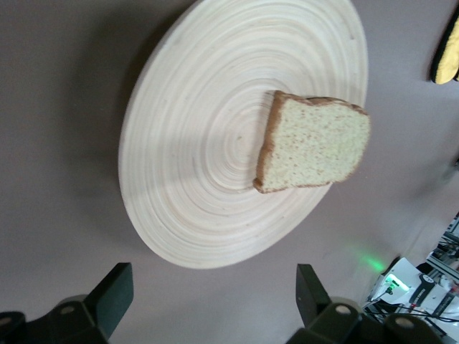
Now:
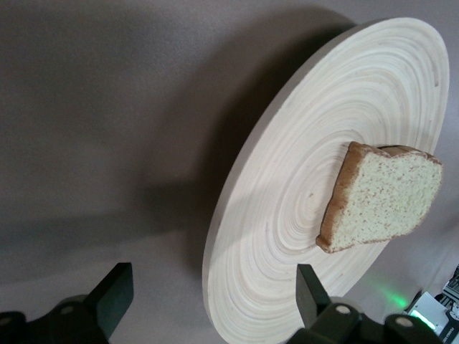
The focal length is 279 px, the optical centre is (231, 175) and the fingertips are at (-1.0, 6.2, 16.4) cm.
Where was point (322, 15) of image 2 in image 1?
out of view
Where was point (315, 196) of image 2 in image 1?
[245, 139]
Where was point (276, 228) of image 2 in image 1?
[205, 165]
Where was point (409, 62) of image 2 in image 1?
[316, 14]
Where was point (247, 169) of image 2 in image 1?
[143, 96]
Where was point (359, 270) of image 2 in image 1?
[300, 214]
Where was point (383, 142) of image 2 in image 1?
[312, 94]
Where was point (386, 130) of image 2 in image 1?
[312, 82]
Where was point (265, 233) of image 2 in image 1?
[192, 168]
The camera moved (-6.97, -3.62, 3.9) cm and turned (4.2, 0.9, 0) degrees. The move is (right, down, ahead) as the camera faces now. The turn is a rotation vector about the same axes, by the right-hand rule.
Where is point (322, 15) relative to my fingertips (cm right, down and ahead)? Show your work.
In image 1: out of view, so can't triangulate
Estimated depth ≈ 19.4 cm
Right of the camera ≈ 6.4 cm
Down from the camera ≈ -11.3 cm
Offset = (right, down, depth) - fingertips = (6.4, -11.3, 19.4) - (-1.0, 6.2, 16.4) = (7.4, -17.5, 3.0) cm
Between the fingers? no
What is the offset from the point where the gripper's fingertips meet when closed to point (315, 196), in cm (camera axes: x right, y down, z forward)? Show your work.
In image 1: (245, 139)
Lens distortion: small
Without the rotation = (245, 139) rotated by (-4.2, -0.9, 0) degrees = (241, 160)
Disparity in x = 241 - 315 = -74 px
Pixels from centre = 241 - 231 = 10 px
Depth = (focal length · move right - pixels from centre · move ahead) / disparity = (279 · (-6.97) - 10 · 3.9) / (-74) = (-1944.63 - 39) / (-74) = -1983.63 / (-74) = 26.8 cm
Right of the camera = (x - centre x) · depth / focal length = (315 - 231) · 26.8 / 279 = 8.1 cm
Down from the camera = (y - centre y) · depth / focal length = (196 - 175) · 26.8 / 279 = 2.0 cm
Offset = (right, down, depth) - fingertips = (8.1, 2.0, 26.8) - (-1.0, 6.2, 16.4) = (9.1, -4.2, 10.4) cm
Between the fingers? no
